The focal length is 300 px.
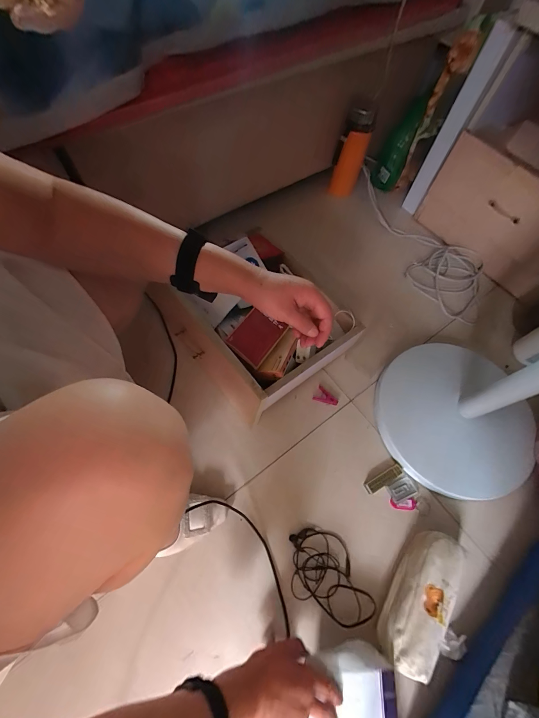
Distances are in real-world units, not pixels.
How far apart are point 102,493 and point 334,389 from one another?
22.15 inches

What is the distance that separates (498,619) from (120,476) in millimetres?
663

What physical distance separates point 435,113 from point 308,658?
3.752 feet

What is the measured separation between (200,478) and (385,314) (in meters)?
0.603

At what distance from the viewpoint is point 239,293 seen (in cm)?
36.8

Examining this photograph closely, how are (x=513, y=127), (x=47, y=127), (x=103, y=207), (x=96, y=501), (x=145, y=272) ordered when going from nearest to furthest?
(x=96, y=501) → (x=103, y=207) → (x=145, y=272) → (x=47, y=127) → (x=513, y=127)

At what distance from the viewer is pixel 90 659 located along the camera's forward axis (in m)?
0.455

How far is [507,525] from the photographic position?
584 millimetres

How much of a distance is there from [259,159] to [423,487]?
2.690 feet

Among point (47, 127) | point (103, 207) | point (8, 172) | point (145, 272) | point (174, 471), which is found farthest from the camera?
point (47, 127)

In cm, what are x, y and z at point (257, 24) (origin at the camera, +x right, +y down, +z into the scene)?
(-1.9, -54.1, 48.8)

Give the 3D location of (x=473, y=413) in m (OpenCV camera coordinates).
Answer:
(0.396, 0.106, 0.585)

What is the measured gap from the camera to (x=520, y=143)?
796 mm

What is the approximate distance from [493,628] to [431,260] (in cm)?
82.3

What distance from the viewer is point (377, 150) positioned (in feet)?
2.883

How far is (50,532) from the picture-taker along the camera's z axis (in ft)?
0.518

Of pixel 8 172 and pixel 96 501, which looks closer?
pixel 96 501

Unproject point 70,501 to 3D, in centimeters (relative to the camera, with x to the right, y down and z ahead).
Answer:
(-10.4, 7.4, 15.7)

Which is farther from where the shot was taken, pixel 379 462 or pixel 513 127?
pixel 513 127

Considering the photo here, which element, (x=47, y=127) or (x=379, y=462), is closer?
(x=47, y=127)

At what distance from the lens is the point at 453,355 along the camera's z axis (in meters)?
0.664

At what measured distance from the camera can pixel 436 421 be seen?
60.9cm

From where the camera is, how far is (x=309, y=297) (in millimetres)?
371
